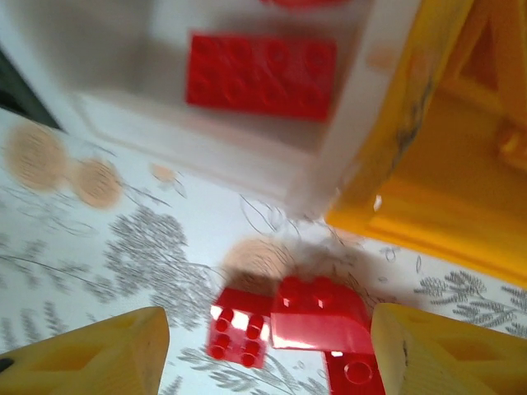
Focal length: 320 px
left or right of the gripper, the white container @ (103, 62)?
=> left
Tool tip moves 57mm along its heading. Still short of the white container afterwards?
=> yes
In this image, how far are the gripper's fingertips from the red lego @ (269, 76) (millimeters)?
=> 96mm
In its own camera frame, must the tool tip rise or drop to point straight at the white container?
=> up
